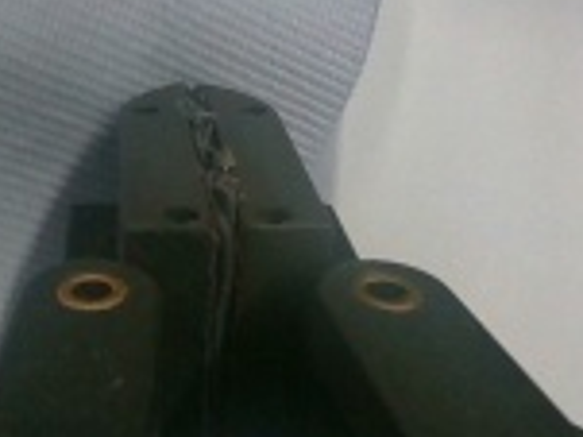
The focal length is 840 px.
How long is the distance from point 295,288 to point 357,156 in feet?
0.21

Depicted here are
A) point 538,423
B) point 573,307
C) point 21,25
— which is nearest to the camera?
point 538,423

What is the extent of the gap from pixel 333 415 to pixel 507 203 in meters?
0.08

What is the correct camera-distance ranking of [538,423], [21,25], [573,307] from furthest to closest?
[573,307], [21,25], [538,423]

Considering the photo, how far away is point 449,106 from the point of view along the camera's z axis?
0.15 metres

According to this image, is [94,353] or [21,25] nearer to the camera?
[94,353]

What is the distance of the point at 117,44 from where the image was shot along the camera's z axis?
0.10 m

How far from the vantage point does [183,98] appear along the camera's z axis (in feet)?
0.34

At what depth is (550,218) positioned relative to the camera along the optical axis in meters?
0.15

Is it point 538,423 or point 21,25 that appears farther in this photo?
point 21,25

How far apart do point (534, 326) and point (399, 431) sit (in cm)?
8.2

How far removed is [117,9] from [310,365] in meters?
0.05

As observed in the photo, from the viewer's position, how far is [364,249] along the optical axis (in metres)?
0.14

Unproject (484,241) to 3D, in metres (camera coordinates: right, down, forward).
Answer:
(0.029, 0.003, 0.143)

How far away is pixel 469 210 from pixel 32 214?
0.08 m

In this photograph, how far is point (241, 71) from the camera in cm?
10.7

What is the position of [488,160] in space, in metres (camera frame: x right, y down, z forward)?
(0.032, -0.010, 0.150)

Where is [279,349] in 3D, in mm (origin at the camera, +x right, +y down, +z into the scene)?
(-2, 13, 84)

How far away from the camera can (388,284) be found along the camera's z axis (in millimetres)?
78

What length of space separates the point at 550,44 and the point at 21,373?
13.2cm

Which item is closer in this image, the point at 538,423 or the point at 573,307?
the point at 538,423

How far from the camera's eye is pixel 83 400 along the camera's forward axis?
61mm

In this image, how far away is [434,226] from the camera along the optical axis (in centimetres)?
14.2
